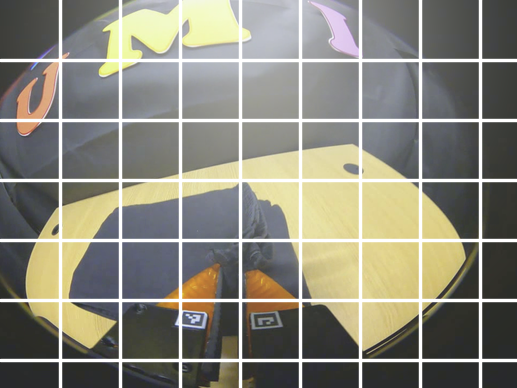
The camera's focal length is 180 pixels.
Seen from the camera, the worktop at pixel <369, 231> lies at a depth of 21.5 centimetres.
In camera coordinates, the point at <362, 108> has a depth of 33.9 centimetres.
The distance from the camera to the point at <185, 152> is 31.1 centimetres.
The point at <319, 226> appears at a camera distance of 23.1 centimetres.
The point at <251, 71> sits 23.3 centimetres from the camera.
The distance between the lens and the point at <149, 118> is 23.3 centimetres.
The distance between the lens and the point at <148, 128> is 24.7 centimetres.
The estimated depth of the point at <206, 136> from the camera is 30.2 centimetres.
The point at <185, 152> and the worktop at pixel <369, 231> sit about 36.2 centimetres from each other.
